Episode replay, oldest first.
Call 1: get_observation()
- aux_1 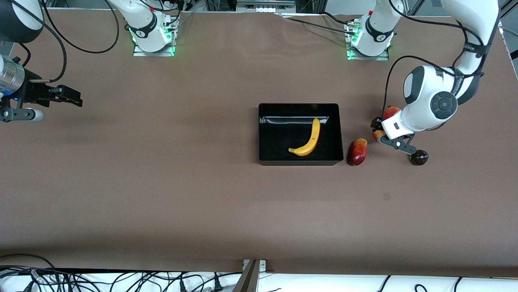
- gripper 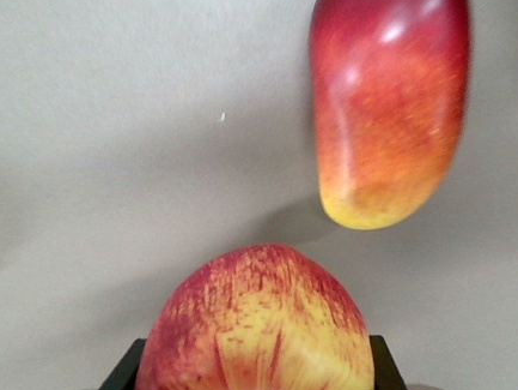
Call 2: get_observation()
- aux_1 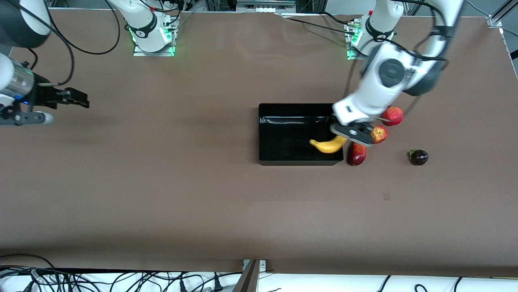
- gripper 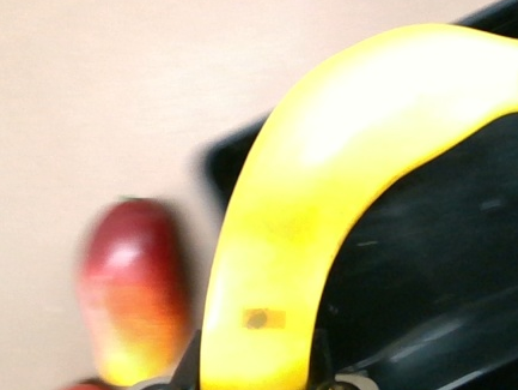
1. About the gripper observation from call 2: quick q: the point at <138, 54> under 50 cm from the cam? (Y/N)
Y.
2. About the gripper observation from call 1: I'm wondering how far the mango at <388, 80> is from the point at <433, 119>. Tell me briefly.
Estimated: 2.3 cm.
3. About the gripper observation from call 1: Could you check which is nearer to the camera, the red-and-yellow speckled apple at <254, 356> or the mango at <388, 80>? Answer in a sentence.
The nearer one is the red-and-yellow speckled apple.
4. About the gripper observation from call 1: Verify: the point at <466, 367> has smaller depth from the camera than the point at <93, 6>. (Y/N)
N.
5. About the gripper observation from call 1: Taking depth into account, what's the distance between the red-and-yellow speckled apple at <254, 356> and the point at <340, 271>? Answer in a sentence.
My estimate is 13.8 cm.
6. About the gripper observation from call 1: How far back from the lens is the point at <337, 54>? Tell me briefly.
Looks like 16.4 cm.
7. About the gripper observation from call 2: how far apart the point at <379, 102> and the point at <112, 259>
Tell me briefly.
Approximately 21.1 cm.
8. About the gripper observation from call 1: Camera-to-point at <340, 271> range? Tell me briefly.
Somewhere near 24.3 cm.
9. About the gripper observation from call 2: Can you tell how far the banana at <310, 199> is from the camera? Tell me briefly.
11.6 cm, roughly.
